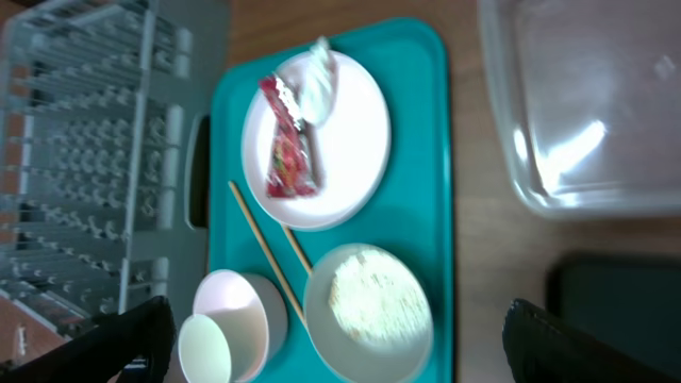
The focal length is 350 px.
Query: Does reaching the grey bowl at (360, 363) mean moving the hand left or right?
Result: Easy: right.
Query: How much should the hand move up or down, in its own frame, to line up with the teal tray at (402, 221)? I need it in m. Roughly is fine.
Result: It's 0.09 m down.
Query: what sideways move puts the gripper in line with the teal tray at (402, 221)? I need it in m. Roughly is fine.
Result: Just about 0.06 m to the right.
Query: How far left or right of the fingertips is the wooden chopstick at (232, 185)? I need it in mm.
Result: 136 mm to the left, roughly.
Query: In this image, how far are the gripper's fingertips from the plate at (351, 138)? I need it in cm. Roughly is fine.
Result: Around 27 cm, I'd say.
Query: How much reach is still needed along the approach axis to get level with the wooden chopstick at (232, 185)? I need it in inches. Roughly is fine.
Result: Estimated 13 in.
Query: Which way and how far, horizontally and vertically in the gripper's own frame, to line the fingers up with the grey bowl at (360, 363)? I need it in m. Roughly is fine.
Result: You'd move 0.02 m to the right and 0.20 m down.
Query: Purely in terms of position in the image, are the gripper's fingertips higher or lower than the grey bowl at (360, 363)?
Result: The gripper's fingertips are higher in the image.
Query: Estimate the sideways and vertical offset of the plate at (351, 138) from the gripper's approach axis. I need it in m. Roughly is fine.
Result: To center the plate at (351, 138) on the tool axis, the gripper moves 0.01 m to the right and 0.03 m down.
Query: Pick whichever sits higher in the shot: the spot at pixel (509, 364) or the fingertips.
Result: In the shot, the fingertips appear higher than the spot at pixel (509, 364).
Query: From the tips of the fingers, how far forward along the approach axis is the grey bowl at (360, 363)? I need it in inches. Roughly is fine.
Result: 6 in.
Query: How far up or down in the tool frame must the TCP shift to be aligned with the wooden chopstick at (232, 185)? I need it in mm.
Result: It's 107 mm down in the gripper's frame.
